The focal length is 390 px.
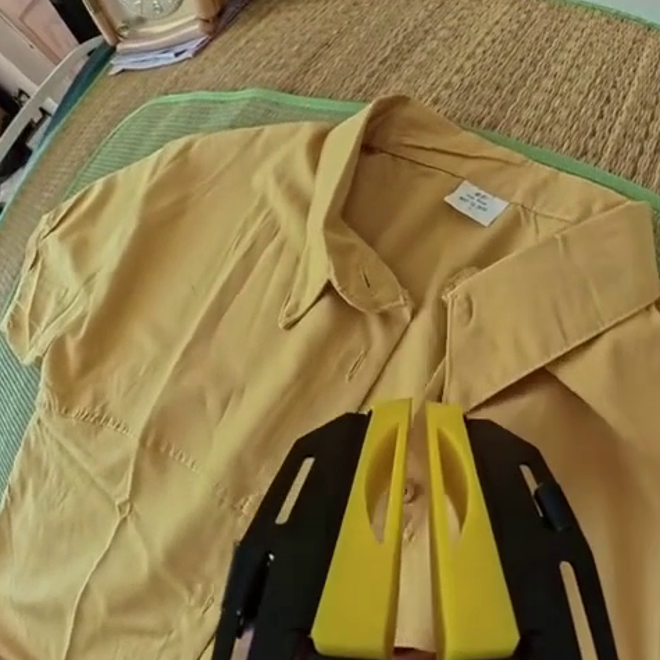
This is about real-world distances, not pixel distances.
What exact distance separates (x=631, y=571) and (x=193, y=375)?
0.28m

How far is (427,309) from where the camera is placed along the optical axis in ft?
0.69

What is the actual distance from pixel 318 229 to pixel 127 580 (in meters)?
0.27

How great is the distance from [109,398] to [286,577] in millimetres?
283

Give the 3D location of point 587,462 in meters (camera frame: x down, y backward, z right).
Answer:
(0.059, -0.149, 0.121)

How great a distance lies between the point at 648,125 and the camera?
0.20 meters

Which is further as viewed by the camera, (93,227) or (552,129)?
(93,227)

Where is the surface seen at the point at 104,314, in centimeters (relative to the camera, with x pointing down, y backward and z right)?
(-2.0, -31.2, -19.1)

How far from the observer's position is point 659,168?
190 mm

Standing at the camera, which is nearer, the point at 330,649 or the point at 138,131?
the point at 330,649

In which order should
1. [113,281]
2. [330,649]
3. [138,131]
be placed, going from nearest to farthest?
1. [330,649]
2. [113,281]
3. [138,131]

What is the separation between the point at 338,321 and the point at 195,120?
308mm

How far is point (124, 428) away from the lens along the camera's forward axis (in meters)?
0.27

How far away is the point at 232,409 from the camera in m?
0.24

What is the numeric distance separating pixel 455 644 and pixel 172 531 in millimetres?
231

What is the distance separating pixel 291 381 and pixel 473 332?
0.11 metres

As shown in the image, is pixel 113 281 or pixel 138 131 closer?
pixel 113 281

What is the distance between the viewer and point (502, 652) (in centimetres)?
4.3

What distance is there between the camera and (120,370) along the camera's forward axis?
0.29 metres

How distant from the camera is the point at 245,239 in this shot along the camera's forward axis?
0.28m

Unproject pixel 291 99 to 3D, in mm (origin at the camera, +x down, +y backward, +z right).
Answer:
(-206, -328, -43)

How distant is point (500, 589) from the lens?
53 mm

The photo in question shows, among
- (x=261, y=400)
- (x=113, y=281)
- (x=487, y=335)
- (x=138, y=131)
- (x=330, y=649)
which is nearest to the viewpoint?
(x=330, y=649)
